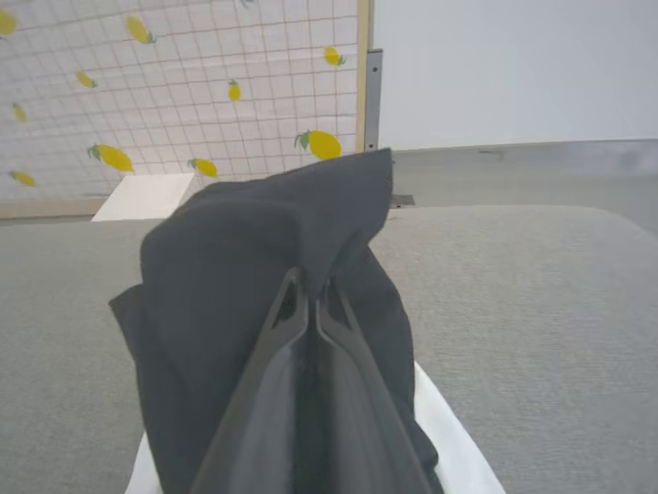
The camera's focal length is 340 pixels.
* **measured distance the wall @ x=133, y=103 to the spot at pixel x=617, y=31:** 118.5 centimeters.
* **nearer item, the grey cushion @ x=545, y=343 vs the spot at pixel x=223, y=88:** The grey cushion @ x=545, y=343.
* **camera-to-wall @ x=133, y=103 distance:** 77.7 centimeters.
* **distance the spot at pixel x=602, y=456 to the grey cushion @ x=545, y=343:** 8.7 centimeters.
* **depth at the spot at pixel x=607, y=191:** 103.3 centimeters.
